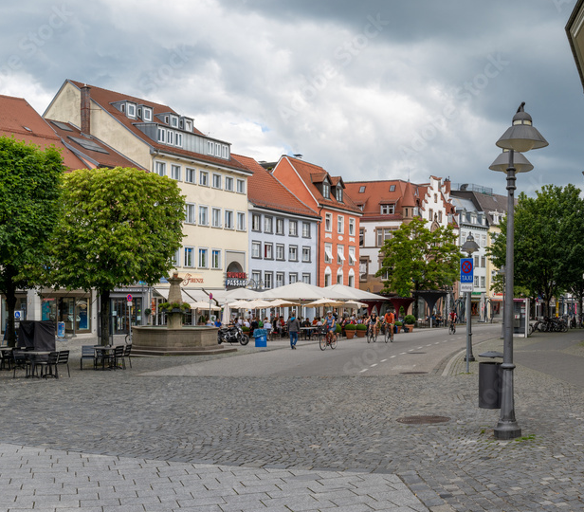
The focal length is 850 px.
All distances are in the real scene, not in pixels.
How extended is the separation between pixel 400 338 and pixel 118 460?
41.1 metres

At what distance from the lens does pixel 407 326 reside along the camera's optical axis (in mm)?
64406

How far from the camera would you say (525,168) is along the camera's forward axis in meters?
12.8

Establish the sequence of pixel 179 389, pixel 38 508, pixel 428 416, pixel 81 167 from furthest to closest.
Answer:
pixel 81 167
pixel 179 389
pixel 428 416
pixel 38 508

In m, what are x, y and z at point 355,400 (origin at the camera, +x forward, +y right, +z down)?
(17.70, 1.26, 2.92)

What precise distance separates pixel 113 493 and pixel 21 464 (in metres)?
2.19

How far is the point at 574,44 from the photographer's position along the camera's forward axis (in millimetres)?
37956

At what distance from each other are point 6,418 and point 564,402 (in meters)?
10.1

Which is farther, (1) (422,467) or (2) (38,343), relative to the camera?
(2) (38,343)

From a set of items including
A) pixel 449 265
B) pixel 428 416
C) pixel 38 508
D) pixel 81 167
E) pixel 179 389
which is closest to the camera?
pixel 38 508

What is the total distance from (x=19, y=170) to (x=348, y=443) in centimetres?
1601

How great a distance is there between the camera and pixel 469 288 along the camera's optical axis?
24.7 metres

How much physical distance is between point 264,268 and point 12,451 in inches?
2362

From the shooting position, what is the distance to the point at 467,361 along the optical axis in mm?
24919

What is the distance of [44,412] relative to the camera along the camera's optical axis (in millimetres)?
15993

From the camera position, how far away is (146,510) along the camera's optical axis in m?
8.29

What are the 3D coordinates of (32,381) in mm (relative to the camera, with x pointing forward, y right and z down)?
(22988, -7049, 3420)

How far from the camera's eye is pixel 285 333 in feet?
174

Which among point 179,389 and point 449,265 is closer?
point 179,389

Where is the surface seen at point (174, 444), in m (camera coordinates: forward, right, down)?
(12.34, -1.69, 2.69)

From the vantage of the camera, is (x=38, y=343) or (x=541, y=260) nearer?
(x=38, y=343)

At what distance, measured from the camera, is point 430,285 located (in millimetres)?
78779

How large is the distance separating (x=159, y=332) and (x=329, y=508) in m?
27.6
